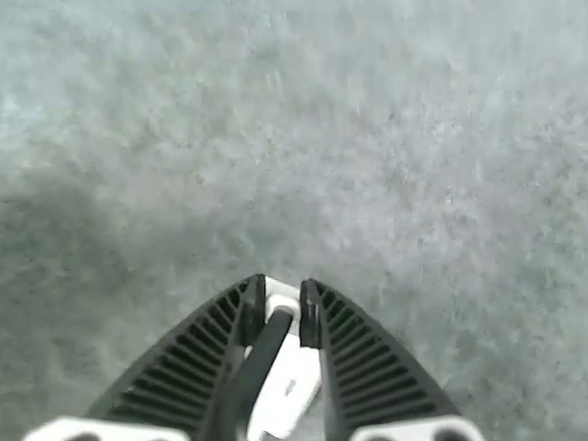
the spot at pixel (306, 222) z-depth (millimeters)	223
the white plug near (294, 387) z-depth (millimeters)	181
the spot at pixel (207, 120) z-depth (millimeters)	236
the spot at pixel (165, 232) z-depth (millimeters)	217
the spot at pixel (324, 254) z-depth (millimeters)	219
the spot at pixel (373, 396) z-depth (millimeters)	88
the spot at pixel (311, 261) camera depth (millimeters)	217
